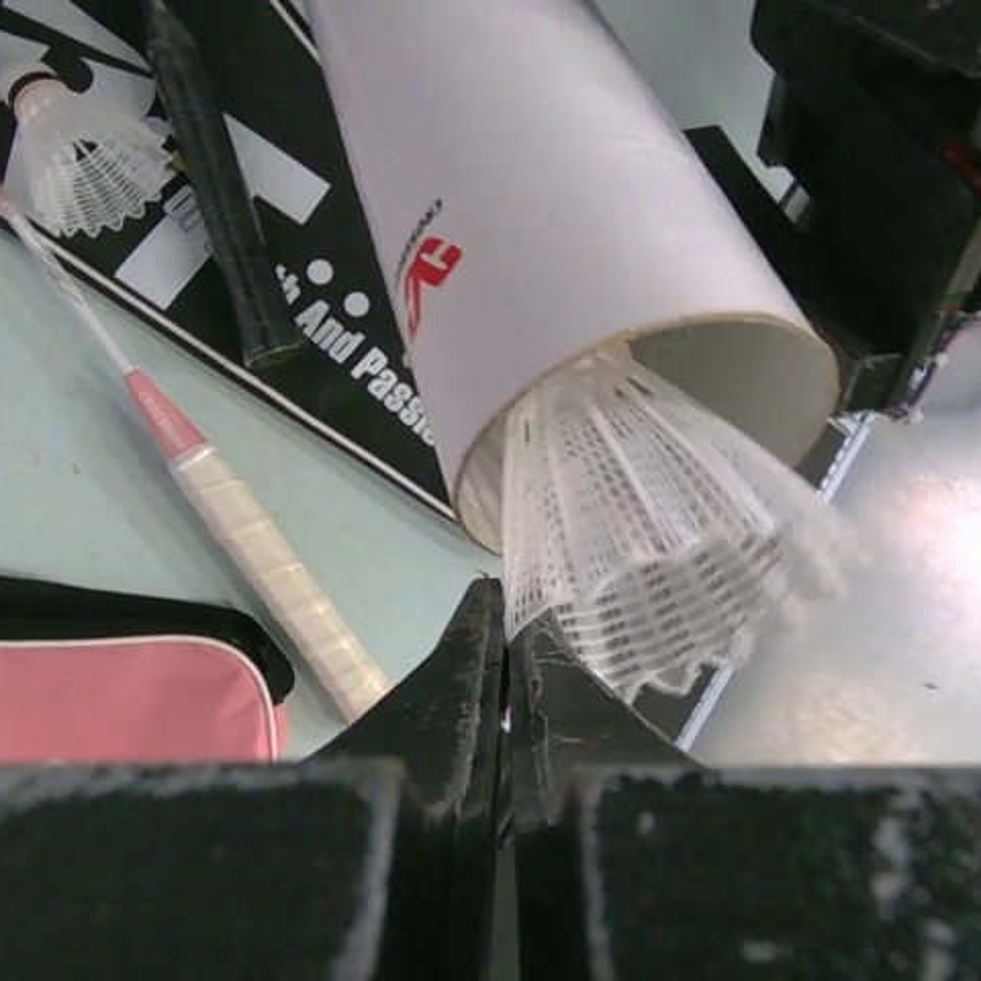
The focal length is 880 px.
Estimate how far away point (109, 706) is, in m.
0.400
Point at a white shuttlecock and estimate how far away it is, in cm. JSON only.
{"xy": [97, 154], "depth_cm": 42.1}
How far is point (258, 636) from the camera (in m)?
0.429
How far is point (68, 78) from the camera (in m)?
0.422
